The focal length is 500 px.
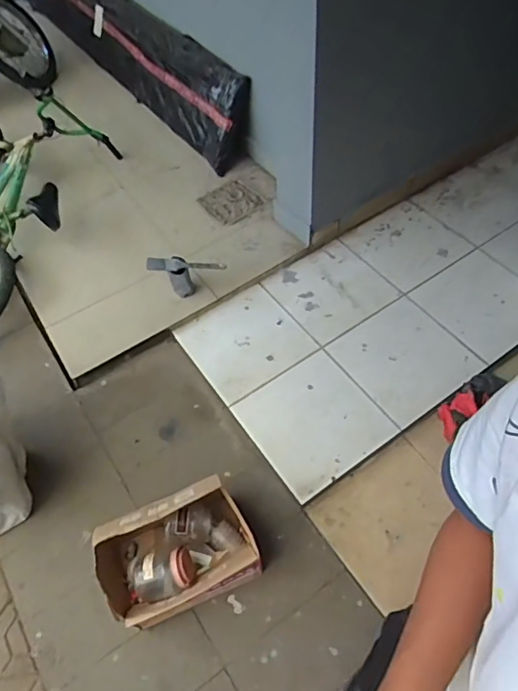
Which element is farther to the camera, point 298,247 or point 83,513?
point 298,247

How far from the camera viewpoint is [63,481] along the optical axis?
1628 millimetres

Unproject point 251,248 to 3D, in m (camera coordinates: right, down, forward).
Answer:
(-0.035, -0.421, 2.163)

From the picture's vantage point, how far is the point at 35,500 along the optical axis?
5.252 feet

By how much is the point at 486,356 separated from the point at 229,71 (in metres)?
1.690

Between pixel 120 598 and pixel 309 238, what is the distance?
1469 millimetres

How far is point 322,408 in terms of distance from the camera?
168.1 cm

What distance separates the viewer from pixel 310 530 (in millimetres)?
1470

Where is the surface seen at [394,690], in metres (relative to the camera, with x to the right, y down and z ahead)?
(0.108, 0.275, 0.397)

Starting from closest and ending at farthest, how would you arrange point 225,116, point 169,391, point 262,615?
point 262,615 → point 169,391 → point 225,116

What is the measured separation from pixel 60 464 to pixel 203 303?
31.97 inches

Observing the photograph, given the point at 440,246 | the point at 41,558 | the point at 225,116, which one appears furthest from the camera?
the point at 225,116

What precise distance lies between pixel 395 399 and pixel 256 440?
48.8 cm

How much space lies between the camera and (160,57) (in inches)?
96.75

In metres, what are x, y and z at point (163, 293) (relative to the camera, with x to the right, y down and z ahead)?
(-0.377, -0.204, 1.972)

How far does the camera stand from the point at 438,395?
5.466ft

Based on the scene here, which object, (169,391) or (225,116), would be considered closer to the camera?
(169,391)

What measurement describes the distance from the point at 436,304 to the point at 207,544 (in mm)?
1173

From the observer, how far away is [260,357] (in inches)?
71.37

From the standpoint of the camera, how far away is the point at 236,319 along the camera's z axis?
1.926m

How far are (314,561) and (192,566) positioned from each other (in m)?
0.347

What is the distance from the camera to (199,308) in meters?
2.041

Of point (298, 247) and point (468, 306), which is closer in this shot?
point (468, 306)
